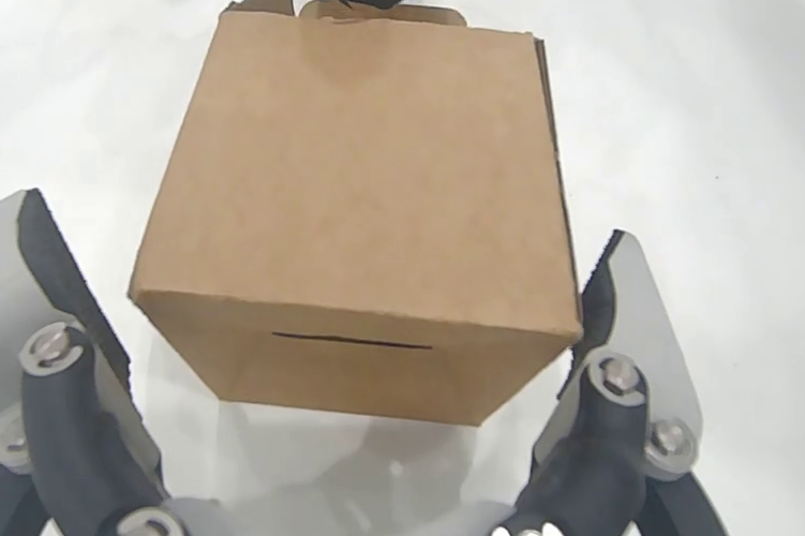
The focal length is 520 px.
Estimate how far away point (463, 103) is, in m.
0.112
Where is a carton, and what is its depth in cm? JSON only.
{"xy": [359, 192], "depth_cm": 10.0}
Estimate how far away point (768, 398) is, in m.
0.155
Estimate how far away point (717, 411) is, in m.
0.154
